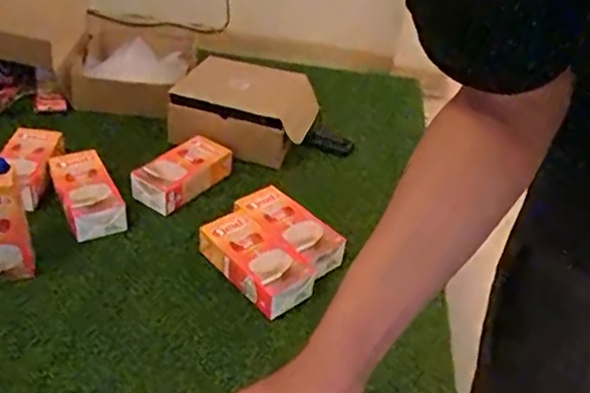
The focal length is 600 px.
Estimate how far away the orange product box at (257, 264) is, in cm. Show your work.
Edge pixels: (214, 219), (300, 303)
True span ≈ 20.5 cm
Apparent span = sqrt((300 - 214)^2 + (303 - 219)^2) = 120 px
Distance = focal length * true span / apparent span = 600 * 20.5 / 120 = 102.5 cm
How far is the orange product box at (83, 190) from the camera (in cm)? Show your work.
Edge pixels: (72, 152), (105, 236)
True span ≈ 17.2 cm
Apparent span = sqrt((105 - 72)^2 + (236 - 152)^2) = 90 px
Distance = focal length * true span / apparent span = 600 * 17.2 / 90 = 114.7 cm
